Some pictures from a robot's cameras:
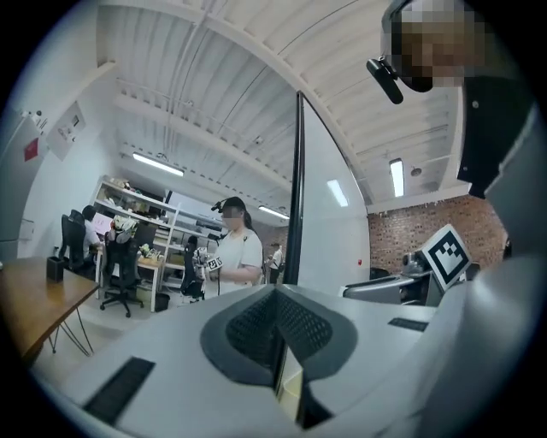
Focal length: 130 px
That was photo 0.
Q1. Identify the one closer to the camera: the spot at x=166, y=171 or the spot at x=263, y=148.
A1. the spot at x=263, y=148

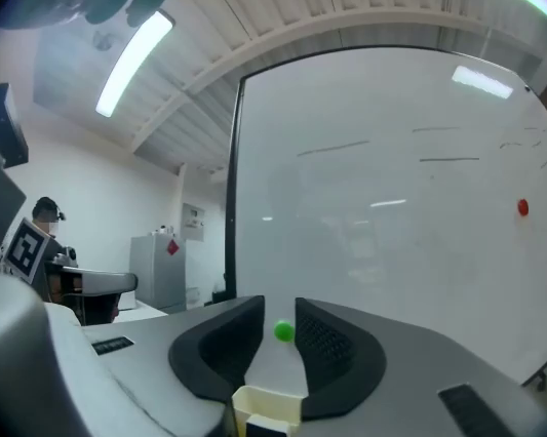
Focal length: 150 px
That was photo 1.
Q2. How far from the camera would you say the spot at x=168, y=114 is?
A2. approximately 1.59 m

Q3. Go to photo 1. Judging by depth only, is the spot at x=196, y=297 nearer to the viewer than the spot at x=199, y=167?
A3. yep

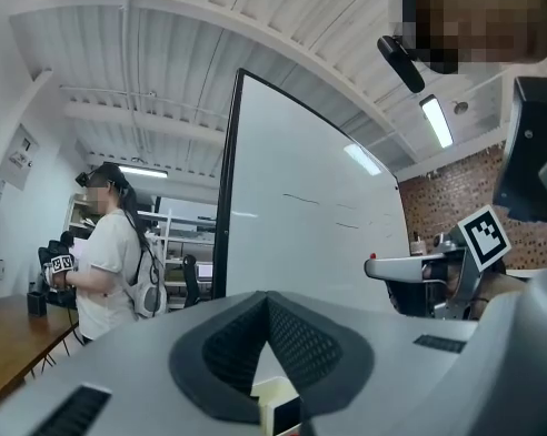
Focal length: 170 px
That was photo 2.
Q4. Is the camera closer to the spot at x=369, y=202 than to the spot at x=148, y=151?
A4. yep

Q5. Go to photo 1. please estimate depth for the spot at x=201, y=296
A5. approximately 2.74 m

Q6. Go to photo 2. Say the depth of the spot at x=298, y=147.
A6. approximately 0.49 m

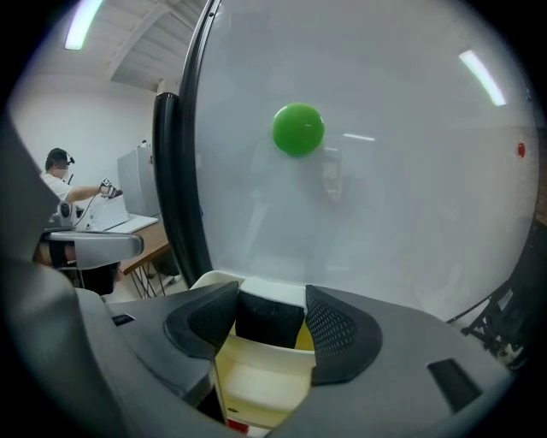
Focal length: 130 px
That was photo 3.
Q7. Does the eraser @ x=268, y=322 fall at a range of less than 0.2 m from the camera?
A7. yep

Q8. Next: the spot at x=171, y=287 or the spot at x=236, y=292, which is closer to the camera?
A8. the spot at x=236, y=292

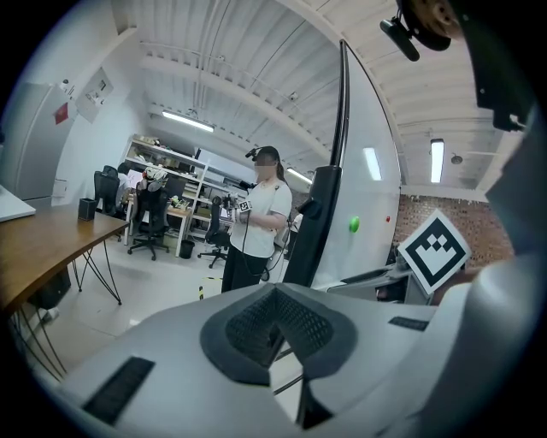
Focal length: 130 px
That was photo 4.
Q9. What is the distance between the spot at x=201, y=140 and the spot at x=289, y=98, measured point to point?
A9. approximately 2.98 m

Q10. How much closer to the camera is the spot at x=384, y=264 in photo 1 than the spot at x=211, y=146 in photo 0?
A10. 1.93 m

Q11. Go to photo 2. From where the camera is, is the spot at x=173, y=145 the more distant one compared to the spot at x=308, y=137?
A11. yep

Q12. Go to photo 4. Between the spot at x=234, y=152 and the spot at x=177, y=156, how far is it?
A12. approximately 1.82 m

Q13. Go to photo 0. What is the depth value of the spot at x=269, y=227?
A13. approximately 5.46 m

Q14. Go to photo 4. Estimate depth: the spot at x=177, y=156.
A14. approximately 2.66 m

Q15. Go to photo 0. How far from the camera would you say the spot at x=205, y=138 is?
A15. approximately 1.97 m

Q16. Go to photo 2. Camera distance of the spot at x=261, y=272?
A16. approximately 0.33 m

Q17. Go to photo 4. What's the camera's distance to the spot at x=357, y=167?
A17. approximately 0.24 m

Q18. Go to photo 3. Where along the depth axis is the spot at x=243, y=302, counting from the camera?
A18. approximately 0.09 m

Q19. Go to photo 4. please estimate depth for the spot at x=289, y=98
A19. approximately 1.75 m

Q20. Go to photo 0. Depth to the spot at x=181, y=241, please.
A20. approximately 3.92 m

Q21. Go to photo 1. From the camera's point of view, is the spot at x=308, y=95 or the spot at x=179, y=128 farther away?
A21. the spot at x=179, y=128

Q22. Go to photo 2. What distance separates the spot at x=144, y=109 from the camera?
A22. approximately 1.81 m

